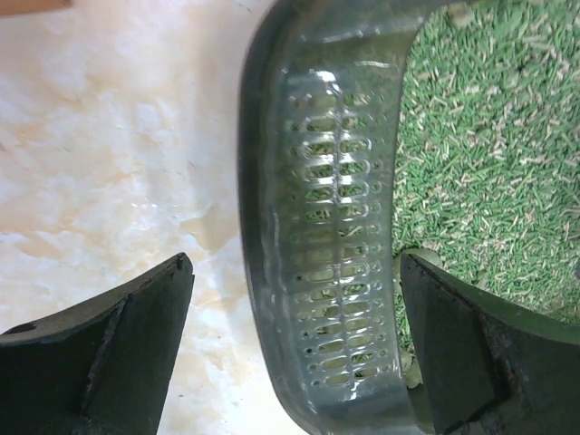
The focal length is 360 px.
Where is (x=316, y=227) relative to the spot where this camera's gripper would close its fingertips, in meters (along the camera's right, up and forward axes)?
(0.009, 0.015, 0.014)

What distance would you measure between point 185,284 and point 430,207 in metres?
0.155

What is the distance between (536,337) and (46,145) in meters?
0.255

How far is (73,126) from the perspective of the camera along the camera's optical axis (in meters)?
0.212

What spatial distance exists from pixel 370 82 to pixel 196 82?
112 mm

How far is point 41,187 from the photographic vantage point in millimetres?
220

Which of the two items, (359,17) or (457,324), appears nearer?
(457,324)

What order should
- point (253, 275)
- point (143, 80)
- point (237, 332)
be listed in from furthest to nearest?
point (237, 332) > point (143, 80) > point (253, 275)

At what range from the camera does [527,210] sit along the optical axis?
0.215 m

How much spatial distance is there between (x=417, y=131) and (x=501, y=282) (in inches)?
4.73

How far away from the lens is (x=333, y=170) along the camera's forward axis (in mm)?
158

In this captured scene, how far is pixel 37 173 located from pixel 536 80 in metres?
0.295

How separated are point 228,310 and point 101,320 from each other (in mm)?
175

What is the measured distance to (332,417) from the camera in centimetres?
18.3

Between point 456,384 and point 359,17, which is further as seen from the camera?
point 359,17

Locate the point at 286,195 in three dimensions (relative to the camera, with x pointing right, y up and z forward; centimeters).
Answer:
(-0.3, 1.0, 15.8)

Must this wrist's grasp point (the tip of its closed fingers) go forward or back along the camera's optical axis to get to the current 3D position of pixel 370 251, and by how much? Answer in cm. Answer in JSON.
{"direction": "forward", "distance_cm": 2.2}

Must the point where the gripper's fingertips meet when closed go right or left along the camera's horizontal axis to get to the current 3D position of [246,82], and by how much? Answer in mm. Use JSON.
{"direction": "left", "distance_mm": 21}

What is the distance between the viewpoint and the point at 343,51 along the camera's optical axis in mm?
140

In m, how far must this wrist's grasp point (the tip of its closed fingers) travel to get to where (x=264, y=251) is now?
0.023

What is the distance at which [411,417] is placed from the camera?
0.187 m

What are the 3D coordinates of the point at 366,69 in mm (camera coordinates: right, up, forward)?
(30, 62, 148)

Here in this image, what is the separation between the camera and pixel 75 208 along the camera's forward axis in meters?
0.225

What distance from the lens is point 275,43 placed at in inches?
5.50

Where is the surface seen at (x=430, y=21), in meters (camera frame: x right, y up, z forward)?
(0.069, 0.099, 0.177)

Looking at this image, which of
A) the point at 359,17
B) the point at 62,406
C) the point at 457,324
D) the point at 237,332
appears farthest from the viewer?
the point at 237,332

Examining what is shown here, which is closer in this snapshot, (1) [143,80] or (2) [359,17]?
(2) [359,17]
